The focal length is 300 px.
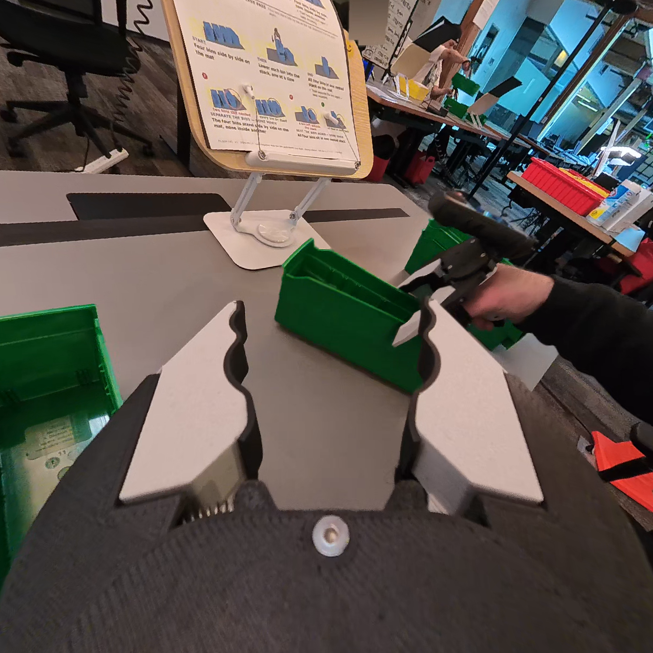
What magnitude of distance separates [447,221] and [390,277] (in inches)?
13.65

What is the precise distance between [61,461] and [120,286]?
22.7 centimetres

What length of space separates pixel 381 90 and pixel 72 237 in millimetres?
2761

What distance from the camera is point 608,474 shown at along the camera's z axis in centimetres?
73.4

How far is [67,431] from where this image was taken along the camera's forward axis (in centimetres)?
28.3

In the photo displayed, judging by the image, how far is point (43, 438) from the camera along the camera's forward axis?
27.4 cm

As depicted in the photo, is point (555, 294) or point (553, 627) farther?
point (555, 294)

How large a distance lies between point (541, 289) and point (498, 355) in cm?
30.9

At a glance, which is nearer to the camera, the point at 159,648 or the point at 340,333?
the point at 159,648

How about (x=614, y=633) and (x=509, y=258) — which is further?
(x=509, y=258)

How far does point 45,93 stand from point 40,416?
274.1 cm

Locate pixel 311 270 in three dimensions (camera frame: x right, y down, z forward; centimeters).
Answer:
(-2.1, -8.8, 46.6)

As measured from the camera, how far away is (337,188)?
2.918 ft

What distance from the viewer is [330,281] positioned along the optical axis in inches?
18.40

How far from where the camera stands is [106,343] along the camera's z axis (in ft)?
1.149

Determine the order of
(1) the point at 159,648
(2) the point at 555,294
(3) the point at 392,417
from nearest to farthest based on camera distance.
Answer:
1. (1) the point at 159,648
2. (2) the point at 555,294
3. (3) the point at 392,417

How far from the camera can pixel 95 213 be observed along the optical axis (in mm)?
482

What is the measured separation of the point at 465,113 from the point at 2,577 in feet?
13.805

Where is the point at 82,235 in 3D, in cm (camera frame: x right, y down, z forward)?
(-35.3, -13.3, 44.3)

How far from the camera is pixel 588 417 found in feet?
5.721

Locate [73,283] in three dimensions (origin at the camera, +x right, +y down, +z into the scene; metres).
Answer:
(-0.320, -0.055, 0.386)

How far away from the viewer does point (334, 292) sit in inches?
14.82

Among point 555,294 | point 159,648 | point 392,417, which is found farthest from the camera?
point 392,417
